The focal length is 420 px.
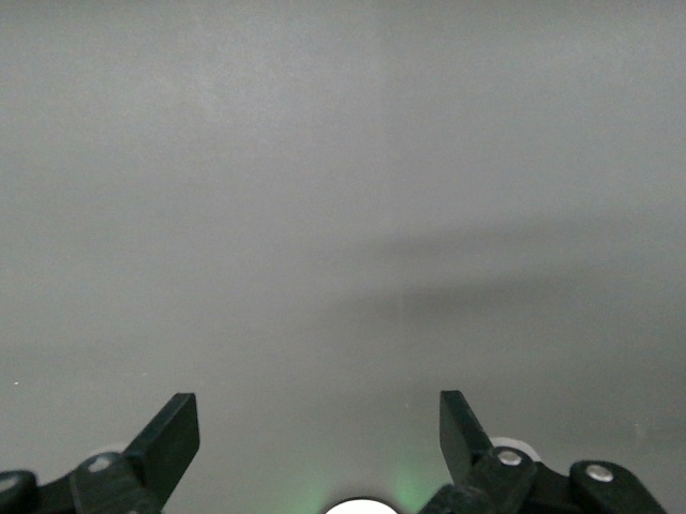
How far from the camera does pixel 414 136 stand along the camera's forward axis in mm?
512

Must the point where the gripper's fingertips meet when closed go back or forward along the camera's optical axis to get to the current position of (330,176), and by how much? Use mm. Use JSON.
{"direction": "forward", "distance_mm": 360}

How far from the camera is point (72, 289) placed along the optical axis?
0.559 metres

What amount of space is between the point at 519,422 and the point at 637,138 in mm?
422

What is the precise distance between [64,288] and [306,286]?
32.8 cm

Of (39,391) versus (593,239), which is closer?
(593,239)

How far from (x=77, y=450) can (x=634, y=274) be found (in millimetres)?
847

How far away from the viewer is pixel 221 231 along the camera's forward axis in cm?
54.1

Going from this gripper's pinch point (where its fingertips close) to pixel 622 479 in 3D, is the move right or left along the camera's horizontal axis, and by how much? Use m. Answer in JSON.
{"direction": "right", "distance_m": 0.074}

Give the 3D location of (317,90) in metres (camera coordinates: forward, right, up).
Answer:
(0.498, -0.034, 0.206)

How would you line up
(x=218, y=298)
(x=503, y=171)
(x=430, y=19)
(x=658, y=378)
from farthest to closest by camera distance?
(x=658, y=378), (x=218, y=298), (x=503, y=171), (x=430, y=19)

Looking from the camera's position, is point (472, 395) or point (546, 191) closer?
point (546, 191)

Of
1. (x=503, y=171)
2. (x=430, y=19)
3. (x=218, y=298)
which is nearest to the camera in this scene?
(x=430, y=19)

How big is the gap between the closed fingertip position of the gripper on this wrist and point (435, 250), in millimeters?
414

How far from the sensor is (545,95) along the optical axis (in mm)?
501

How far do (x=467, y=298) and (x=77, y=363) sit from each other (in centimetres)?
55.8

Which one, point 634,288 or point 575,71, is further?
point 634,288

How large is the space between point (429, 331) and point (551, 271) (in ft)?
0.601

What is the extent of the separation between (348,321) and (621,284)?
1.236ft

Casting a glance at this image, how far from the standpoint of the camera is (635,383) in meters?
0.604

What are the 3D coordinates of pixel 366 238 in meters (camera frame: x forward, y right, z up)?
(0.545, 0.026, 0.031)

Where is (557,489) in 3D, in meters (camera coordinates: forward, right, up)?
(0.100, 0.052, -0.056)

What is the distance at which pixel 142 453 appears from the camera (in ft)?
0.376

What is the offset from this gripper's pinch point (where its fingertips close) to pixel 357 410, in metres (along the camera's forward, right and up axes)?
(0.447, 0.027, -0.158)

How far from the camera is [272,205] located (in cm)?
53.3

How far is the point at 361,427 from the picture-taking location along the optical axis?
24.39 inches

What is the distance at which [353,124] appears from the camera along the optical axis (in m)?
0.508
